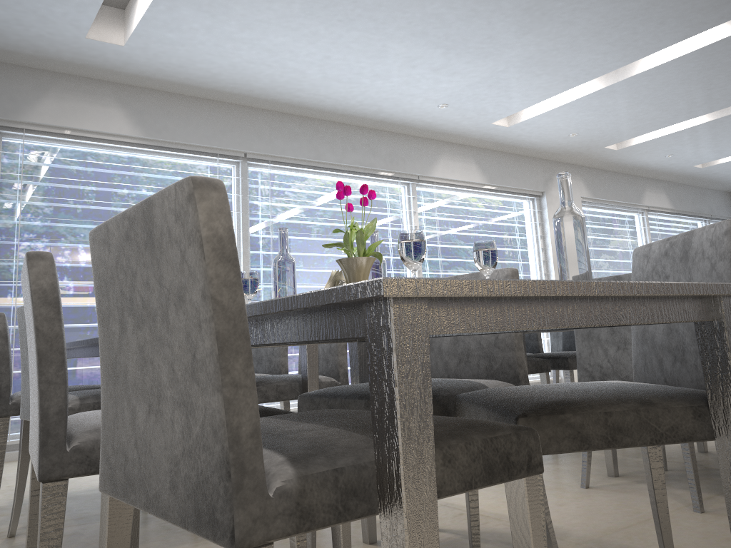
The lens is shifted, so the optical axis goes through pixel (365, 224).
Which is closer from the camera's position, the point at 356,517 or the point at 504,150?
the point at 356,517

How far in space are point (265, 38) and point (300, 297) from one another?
351cm

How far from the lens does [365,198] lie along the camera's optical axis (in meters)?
1.36

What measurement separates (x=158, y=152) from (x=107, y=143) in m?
0.37

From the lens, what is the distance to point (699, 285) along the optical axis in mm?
962

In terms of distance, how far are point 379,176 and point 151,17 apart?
267 cm

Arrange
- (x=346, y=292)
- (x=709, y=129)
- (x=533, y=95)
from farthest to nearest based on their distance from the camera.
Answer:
(x=709, y=129)
(x=533, y=95)
(x=346, y=292)

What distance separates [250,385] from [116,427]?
328 mm

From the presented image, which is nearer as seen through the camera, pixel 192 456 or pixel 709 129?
pixel 192 456

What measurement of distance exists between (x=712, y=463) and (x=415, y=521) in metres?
2.55

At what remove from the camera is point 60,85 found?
429 cm

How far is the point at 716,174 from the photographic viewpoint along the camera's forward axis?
27.2ft

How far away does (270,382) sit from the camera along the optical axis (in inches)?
90.5

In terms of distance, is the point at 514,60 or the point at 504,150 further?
the point at 504,150

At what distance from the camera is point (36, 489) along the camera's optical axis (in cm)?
133

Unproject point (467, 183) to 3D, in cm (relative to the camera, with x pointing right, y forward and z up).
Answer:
(104, 640, 42)

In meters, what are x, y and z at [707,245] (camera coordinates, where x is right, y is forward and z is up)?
(0.65, 1.20, -0.04)

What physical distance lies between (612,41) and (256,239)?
119 inches

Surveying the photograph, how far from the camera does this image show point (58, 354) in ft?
3.49

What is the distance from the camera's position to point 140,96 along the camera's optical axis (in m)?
4.60

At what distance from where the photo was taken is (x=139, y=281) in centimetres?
80

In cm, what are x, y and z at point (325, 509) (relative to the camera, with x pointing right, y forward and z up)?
(-4, 67, -30)

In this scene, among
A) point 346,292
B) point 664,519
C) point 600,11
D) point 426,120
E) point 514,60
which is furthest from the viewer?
point 426,120
